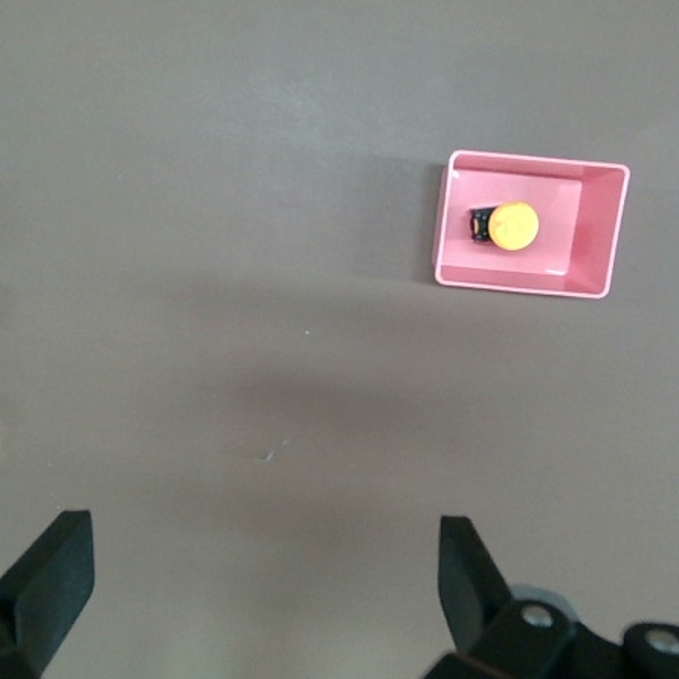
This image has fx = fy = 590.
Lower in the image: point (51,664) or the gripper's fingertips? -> Point (51,664) is lower in the image.
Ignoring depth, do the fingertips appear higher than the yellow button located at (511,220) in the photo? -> No.
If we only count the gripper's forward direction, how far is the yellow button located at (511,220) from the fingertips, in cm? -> I'd say 31.4 cm.
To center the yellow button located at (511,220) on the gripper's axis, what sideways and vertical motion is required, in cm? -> Shift 17.3 cm right and 9.9 cm up.
